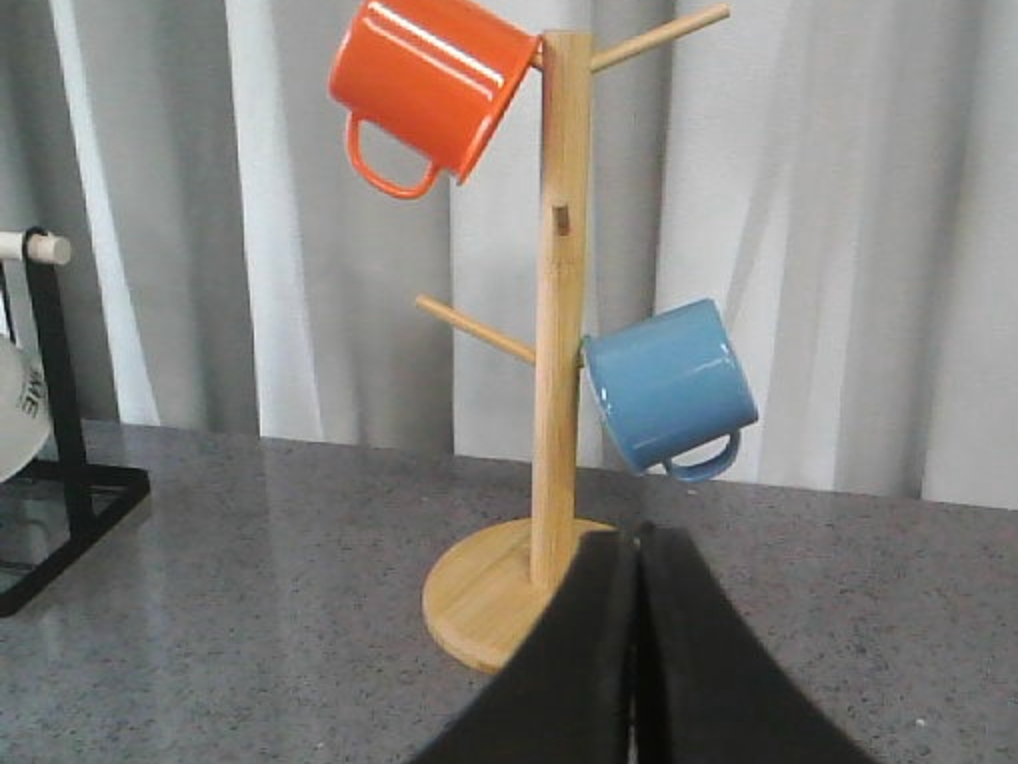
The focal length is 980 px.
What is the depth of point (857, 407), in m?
0.64
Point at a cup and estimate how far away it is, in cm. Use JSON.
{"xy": [669, 385], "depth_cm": 45.4}
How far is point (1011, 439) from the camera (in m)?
0.63
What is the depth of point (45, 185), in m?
0.67
